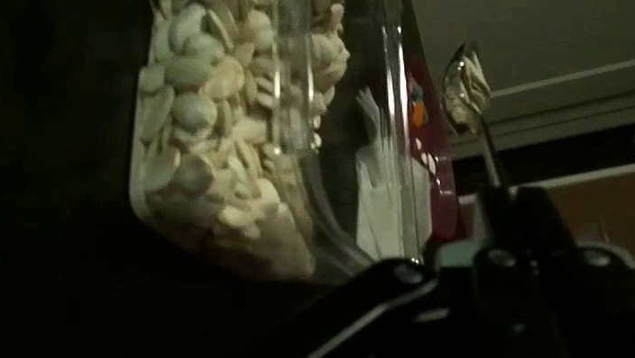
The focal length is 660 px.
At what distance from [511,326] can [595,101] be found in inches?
96.01

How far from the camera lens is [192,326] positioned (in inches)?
9.62

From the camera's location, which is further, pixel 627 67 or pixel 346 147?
pixel 627 67

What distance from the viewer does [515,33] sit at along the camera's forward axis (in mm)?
2159

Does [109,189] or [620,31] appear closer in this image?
[109,189]

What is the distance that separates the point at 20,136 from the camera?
7.33 inches

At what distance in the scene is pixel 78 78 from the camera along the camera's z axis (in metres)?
0.21

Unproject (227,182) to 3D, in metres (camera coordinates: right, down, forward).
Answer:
(-0.029, 0.001, 0.223)

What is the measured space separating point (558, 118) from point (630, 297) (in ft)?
7.99

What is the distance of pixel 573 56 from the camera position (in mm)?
2191

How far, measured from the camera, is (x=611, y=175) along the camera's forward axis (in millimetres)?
1507

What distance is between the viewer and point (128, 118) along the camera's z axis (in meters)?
0.23

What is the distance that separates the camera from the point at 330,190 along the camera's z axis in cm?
40.1

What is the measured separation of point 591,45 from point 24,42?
88.44 inches

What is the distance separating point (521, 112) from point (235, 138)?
2297 mm

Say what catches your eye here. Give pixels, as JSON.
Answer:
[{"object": "metal spoon", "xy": [491, 159]}, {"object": "clear plastic container", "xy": [294, 41]}]

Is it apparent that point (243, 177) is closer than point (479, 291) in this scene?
No

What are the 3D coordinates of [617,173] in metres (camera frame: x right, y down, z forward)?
(0.720, -0.013, 1.518)
